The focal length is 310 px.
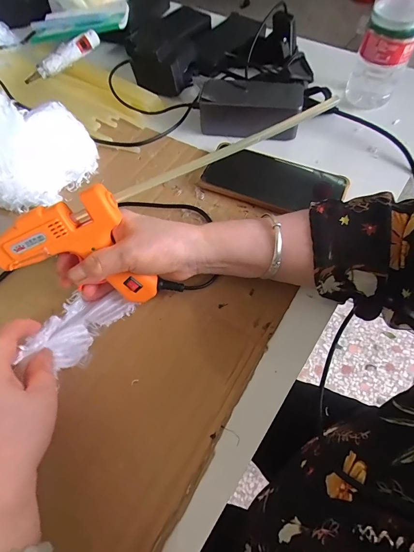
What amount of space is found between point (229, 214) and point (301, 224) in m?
0.106

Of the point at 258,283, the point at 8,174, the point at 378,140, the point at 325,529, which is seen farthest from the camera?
the point at 378,140

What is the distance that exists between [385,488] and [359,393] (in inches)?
34.98

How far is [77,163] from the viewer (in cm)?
40.2

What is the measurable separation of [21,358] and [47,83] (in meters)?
0.469

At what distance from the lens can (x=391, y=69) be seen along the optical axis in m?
0.414

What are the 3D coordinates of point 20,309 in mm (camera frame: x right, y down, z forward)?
(-188, 34, 316)

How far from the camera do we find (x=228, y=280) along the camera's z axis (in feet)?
1.038

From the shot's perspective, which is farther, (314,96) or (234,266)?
(314,96)

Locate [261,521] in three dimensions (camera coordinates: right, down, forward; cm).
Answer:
(5.6, 25.0, 31.7)

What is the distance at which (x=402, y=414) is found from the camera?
0.225 metres

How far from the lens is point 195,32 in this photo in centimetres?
62.5

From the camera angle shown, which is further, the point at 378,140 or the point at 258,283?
the point at 378,140

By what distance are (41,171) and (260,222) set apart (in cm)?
27.7

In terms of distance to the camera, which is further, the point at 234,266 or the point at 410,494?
the point at 234,266

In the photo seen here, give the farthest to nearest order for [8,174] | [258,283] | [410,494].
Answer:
1. [8,174]
2. [258,283]
3. [410,494]

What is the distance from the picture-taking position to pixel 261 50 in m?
0.497

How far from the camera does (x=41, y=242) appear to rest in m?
0.257

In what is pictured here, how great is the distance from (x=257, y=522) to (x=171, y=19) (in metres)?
0.860

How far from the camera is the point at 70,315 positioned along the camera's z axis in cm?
29.8

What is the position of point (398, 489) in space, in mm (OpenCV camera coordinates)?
(127, 142, 207)

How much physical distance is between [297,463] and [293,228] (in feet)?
0.820

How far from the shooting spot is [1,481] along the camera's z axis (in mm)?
184
